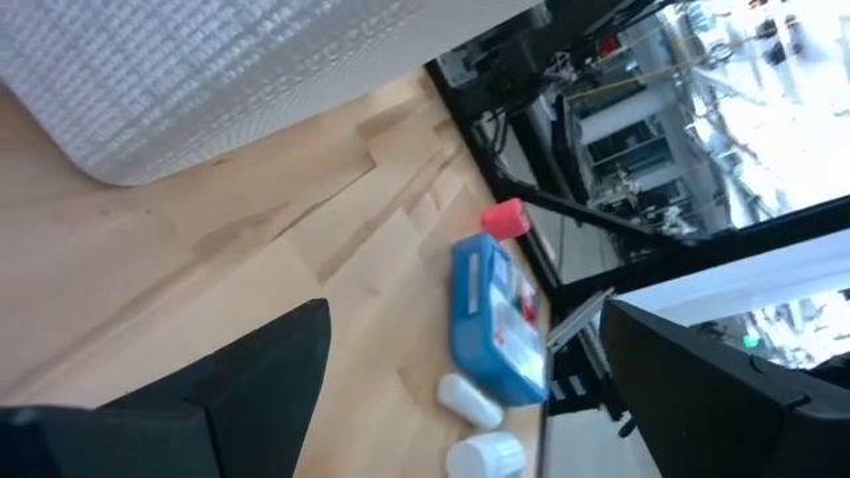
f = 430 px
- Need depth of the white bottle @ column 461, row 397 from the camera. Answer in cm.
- About 37.5 cm.
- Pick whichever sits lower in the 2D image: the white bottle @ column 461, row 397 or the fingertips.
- The white bottle @ column 461, row 397.
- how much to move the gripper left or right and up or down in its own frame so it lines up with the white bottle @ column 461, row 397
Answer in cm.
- Right by 1.7 cm, down by 19.8 cm.
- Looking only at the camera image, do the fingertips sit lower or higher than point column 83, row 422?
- Higher.
